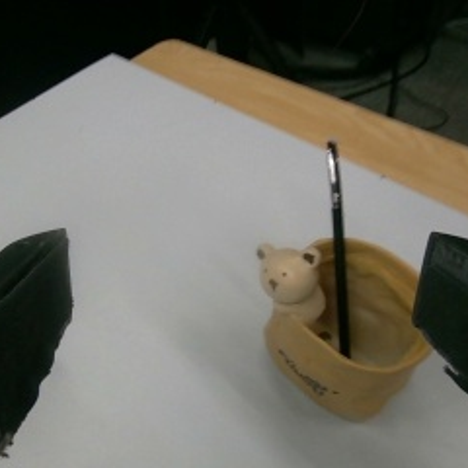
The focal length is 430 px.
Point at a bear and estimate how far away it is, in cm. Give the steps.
Position in the image: (291, 287)
Edges: (288, 248), (295, 316)
Size in pixels = sqrt((295 - 288)^2 + (316 - 248)^2) = 68 px
True size: about 3.3 cm
Distance from the camera = focal length * true size / size in pixels = 430 * 3.3 / 68 = 20.9 cm
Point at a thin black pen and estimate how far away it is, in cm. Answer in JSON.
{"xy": [340, 262], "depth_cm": 21.1}
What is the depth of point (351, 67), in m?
1.527
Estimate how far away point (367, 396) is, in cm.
20.5
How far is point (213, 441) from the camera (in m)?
0.244
